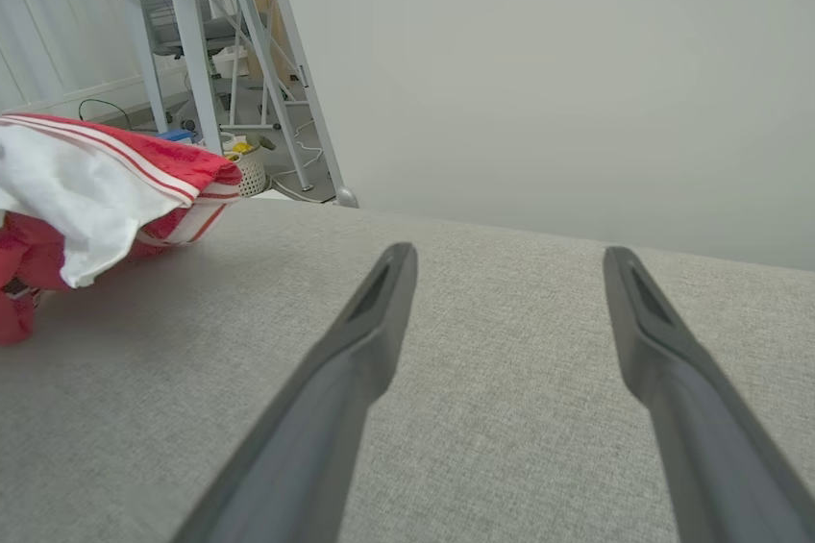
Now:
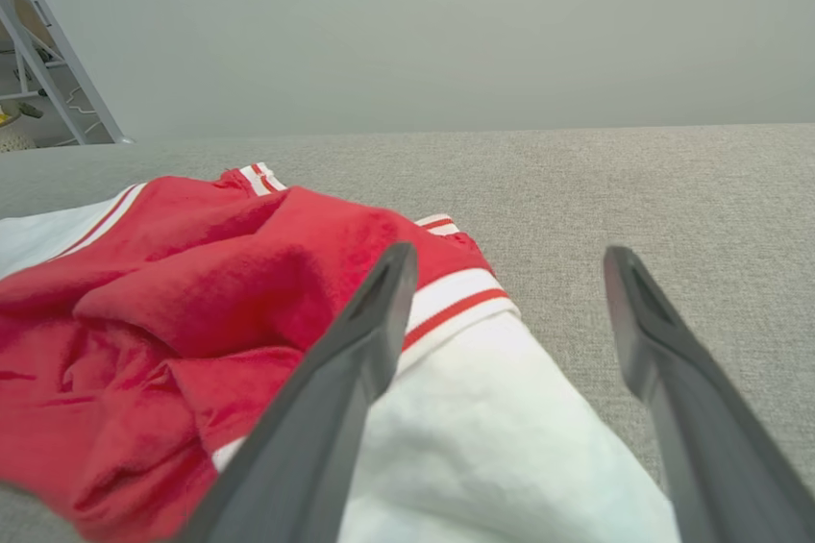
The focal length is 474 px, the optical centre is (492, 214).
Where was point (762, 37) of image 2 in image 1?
out of view
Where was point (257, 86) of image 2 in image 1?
[471, 159]
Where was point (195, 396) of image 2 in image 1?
out of view
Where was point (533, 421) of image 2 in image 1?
out of view
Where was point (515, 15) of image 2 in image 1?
[776, 120]
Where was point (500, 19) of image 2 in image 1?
[755, 123]
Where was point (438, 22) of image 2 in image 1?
[679, 119]
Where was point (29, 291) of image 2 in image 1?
hidden
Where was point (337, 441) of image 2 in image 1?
on the gripper
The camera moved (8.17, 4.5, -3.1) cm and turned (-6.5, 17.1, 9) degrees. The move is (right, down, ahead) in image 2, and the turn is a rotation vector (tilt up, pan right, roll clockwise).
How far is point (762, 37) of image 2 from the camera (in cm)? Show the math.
In image 1: out of view, so can't triangulate
Depth ≈ 48.2 cm
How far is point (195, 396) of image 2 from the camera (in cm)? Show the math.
In image 1: out of view, so can't triangulate
Depth ≈ 13.3 cm
